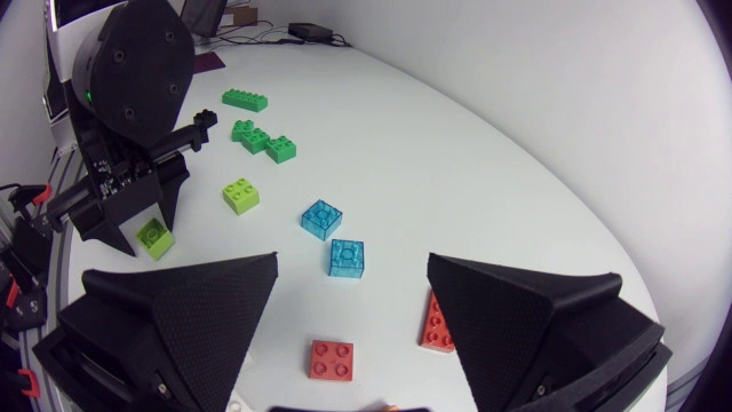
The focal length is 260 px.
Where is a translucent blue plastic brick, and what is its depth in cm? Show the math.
Pixel: (318, 222)
Edge pixels: (312, 232), (330, 205)
Size in the image = sqrt((330 - 312)**2 + (232 - 205)**2) = 32 px
Actual size ~ 3.4 cm
Distance = focal length * actual size / size in the image = 260 * 3.4 / 32 = 27.6 cm
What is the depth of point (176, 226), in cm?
24.0
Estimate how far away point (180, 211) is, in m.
0.255
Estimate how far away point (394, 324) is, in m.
0.212
